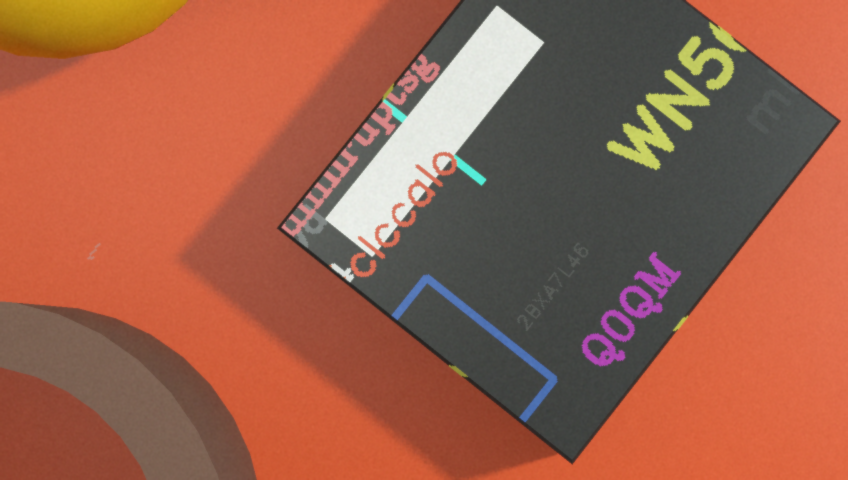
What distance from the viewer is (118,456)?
0.30 meters

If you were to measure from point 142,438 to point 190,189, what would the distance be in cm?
7.1

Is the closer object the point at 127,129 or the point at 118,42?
the point at 118,42

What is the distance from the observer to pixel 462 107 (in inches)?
11.16

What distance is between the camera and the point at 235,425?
304 mm

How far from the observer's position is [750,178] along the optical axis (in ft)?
0.93

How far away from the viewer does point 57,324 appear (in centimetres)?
26.0

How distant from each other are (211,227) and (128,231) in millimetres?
19

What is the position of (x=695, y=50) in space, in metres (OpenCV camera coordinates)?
(0.056, -0.039, 0.284)

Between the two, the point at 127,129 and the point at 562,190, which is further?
the point at 127,129

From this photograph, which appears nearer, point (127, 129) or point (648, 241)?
point (648, 241)

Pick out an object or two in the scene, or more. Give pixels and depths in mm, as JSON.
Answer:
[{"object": "box", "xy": [558, 194], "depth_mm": 282}]

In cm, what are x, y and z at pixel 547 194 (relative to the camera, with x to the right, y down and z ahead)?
(2.5, -0.9, 28.2)

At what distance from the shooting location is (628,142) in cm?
28.3

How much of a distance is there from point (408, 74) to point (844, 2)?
10.5 cm

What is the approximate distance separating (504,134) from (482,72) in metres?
0.01

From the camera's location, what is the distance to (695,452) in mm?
305

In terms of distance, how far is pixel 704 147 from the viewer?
0.928ft
